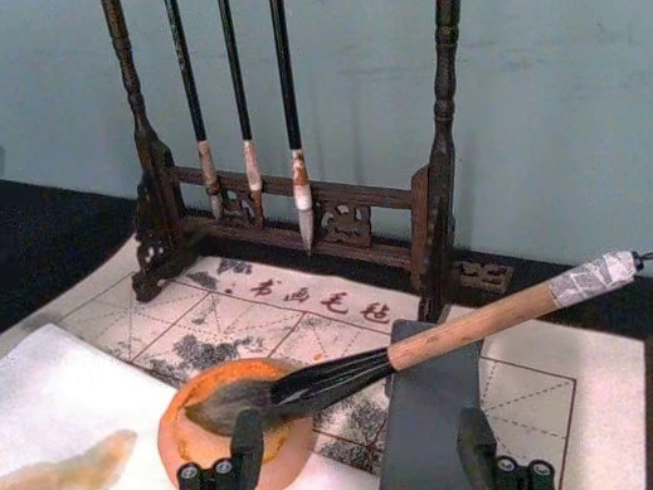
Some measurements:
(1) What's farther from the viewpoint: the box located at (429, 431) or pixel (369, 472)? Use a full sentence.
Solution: Of the pair the box located at (429, 431) and pixel (369, 472), the one farther out is pixel (369, 472).
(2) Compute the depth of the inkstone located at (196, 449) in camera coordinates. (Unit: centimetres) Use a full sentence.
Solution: The range from the camera to the inkstone located at (196, 449) is 27.9cm.
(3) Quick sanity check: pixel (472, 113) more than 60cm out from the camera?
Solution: No.
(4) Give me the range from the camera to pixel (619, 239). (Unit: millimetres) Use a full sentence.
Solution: Measured from the camera, pixel (619, 239) is 407mm away.
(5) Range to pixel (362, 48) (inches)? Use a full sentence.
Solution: The distance from the camera to pixel (362, 48) is 17.0in.
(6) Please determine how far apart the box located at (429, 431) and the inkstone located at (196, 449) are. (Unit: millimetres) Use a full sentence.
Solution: The Euclidean distance from the box located at (429, 431) to the inkstone located at (196, 449) measures 138mm.
